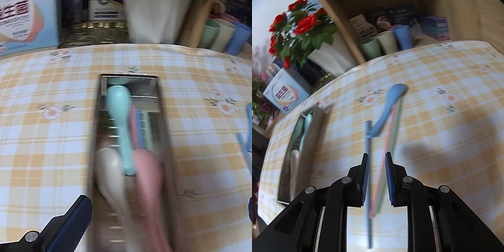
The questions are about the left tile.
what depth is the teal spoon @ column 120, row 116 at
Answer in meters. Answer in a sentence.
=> Looking through the camera, the teal spoon @ column 120, row 116 is about 0.288 m away.
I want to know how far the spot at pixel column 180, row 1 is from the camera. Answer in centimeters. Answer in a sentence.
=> The camera is separated from the spot at pixel column 180, row 1 by 35.5 cm.
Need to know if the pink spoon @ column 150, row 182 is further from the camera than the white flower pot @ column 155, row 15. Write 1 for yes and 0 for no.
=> 0
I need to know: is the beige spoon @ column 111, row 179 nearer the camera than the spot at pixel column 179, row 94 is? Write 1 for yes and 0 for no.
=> 1
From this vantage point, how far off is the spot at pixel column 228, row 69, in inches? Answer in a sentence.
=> Measured from the camera, the spot at pixel column 228, row 69 is 16.9 in away.
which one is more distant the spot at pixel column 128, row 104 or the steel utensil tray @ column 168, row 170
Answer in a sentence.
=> Of the spot at pixel column 128, row 104 and the steel utensil tray @ column 168, row 170, the one sitting further away is the spot at pixel column 128, row 104.
